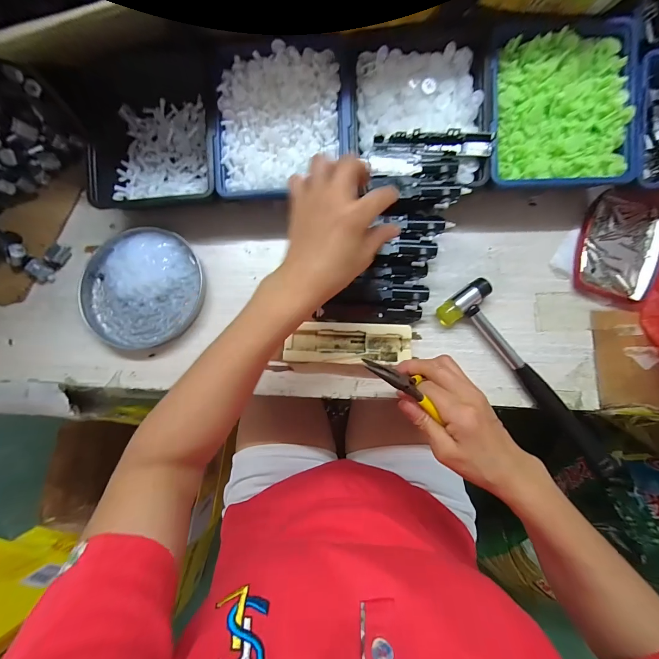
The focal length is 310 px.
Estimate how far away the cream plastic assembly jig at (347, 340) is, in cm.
34.4
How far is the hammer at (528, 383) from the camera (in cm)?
32.9
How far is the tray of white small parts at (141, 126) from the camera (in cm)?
37.3
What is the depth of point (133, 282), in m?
0.359
